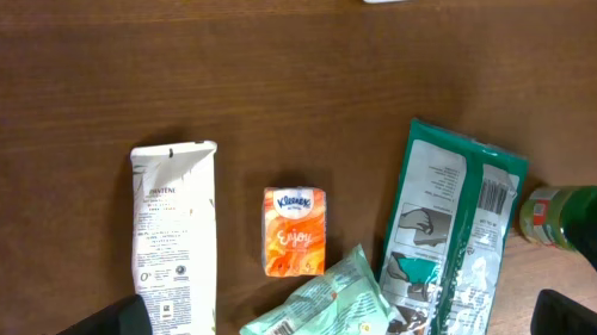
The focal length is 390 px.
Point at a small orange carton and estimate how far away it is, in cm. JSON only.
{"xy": [293, 205], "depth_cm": 33.4}
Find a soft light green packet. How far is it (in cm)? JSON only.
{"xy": [333, 317], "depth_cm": 33.1}
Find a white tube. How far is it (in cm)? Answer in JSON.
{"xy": [173, 168], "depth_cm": 31.1}
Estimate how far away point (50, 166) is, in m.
0.312
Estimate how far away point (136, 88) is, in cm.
33.1
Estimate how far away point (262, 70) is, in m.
0.358
